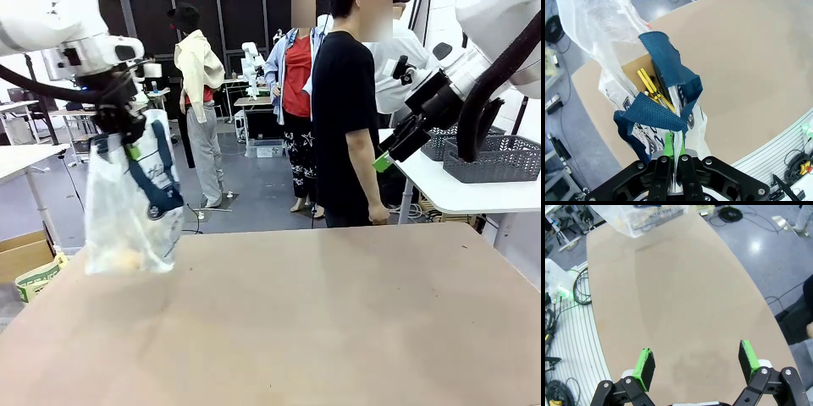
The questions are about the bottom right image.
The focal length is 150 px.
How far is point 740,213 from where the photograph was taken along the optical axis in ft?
5.142

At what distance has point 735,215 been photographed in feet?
5.150

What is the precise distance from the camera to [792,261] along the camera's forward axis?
128.2cm

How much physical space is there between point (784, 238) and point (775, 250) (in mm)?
330

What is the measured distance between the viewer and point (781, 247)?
1.358m

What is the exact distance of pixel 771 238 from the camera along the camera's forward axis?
4.610ft

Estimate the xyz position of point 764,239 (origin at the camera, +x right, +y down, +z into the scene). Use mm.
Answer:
(1009, -804, 1408)

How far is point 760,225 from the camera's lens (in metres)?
1.491

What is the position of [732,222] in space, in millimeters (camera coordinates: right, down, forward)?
(661, -1044, 1531)

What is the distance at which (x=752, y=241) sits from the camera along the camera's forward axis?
4.615 ft

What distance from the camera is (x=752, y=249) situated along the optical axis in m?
1.373

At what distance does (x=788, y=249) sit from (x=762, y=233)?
0.367 m

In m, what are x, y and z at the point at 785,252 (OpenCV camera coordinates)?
(1.243, -0.659, 1.330)

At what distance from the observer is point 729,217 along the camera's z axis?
5.100ft
